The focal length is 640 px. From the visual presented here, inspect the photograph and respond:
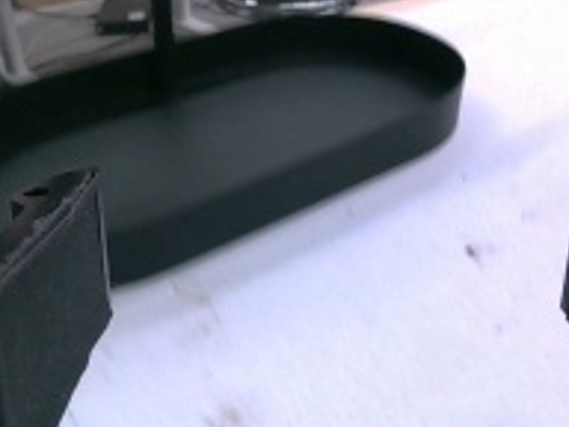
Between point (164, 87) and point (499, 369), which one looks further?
point (164, 87)

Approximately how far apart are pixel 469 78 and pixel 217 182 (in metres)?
0.194

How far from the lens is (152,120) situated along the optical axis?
0.370 m

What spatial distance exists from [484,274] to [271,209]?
0.305 ft

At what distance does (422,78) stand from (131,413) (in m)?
0.274

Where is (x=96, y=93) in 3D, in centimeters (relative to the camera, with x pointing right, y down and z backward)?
(-10.9, -7.0, -36.6)

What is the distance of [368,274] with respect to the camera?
26.5cm

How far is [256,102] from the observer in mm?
388

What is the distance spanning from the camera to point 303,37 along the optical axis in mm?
429

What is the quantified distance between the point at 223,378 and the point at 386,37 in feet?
0.902

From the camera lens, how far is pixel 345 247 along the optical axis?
278 millimetres

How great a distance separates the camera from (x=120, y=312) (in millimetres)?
248

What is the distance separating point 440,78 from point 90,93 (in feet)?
0.679

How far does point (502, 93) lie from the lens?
0.398 meters

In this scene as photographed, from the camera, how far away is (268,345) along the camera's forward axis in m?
0.236

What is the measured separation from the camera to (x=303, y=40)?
430mm

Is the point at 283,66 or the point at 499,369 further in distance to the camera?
the point at 283,66

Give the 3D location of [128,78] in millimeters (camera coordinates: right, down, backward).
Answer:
(-93, -80, -376)

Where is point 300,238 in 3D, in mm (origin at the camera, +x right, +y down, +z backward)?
(7, 11, -283)

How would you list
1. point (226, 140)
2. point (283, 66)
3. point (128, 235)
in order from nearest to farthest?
point (128, 235)
point (226, 140)
point (283, 66)

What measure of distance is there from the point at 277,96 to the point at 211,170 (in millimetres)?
88

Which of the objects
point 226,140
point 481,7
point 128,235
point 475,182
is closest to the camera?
point 128,235

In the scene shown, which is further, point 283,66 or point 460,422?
point 283,66
